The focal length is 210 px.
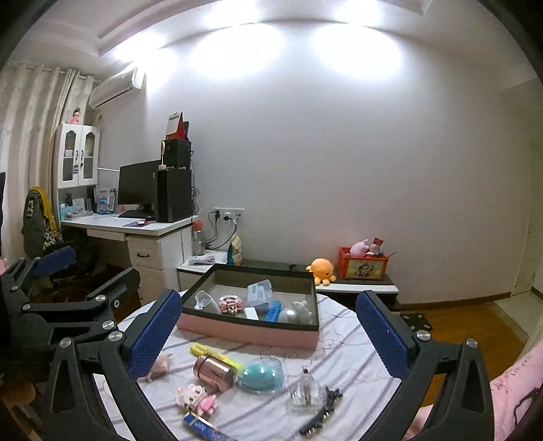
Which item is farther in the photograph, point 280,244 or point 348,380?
point 280,244

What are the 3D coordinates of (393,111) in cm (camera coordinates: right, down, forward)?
(97.6, -94.0, 119.4)

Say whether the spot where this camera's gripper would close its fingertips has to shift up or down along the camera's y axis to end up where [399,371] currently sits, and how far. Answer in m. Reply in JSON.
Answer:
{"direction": "down", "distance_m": 0.019}

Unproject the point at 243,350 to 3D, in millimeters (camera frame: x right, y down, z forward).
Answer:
(-44, 213, 336)

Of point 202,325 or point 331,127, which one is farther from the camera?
point 331,127

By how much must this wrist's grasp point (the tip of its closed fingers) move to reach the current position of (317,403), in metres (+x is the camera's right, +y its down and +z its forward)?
(0.070, 0.206, 0.089)

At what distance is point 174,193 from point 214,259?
1.755 feet

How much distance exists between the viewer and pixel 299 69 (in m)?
1.242

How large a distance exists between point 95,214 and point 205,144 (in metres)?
1.472

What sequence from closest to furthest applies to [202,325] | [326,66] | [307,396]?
[307,396] < [202,325] < [326,66]

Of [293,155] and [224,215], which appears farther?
[224,215]

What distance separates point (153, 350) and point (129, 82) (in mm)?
2416

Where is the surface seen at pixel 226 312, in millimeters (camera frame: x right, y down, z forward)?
(-92, 178, 440)

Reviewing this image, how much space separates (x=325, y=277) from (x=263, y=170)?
2.819 feet

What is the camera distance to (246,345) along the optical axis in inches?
13.71

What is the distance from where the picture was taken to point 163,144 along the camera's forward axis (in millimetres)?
1233

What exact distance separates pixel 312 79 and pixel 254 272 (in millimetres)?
1492

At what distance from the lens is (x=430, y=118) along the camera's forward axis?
1.131m

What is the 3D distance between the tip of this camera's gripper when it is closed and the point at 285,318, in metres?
0.282

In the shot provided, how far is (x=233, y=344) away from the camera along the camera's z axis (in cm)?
34.8

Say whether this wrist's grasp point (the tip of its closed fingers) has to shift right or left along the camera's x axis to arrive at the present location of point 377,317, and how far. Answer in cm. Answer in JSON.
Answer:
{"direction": "right", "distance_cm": 5.1}

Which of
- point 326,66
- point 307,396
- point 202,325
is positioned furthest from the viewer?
point 326,66

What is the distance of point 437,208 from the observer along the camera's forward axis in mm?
1284

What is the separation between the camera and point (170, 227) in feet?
4.075

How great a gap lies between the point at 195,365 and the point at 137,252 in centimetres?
118.1

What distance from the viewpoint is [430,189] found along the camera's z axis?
4.156 ft

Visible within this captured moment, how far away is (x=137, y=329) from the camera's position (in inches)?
2.70
